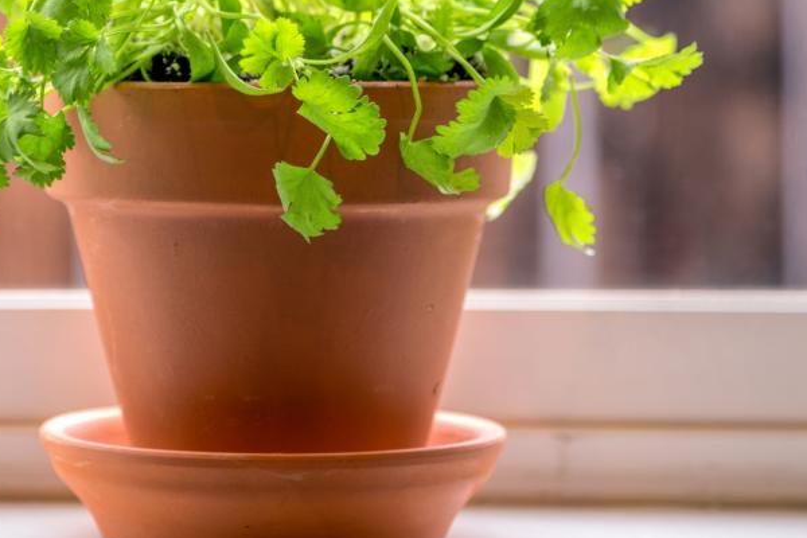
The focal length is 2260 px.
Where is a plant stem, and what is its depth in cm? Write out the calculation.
Location: (413, 86)
Opposite edges: (386, 36), (416, 137)
Size in pixels = sqrt((416 - 386)^2 + (137 - 36)^2) = 105 px
Physical size: about 3.2 cm
Depth = focal length * physical size / size in pixels = 2260 * 3.2 / 105 = 68.9 cm
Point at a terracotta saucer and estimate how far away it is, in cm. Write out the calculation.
Location: (272, 490)
Opposite edges: (58, 474), (472, 494)
Size in pixels = sqrt((472 - 58)^2 + (494 - 474)^2) = 414 px
Physical size: about 12.9 cm
Depth = focal length * physical size / size in pixels = 2260 * 12.9 / 414 = 70.4 cm
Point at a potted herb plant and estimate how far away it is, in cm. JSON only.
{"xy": [281, 50], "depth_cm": 67.4}
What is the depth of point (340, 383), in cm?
70.6
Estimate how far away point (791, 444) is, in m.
0.820
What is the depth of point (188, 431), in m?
0.715
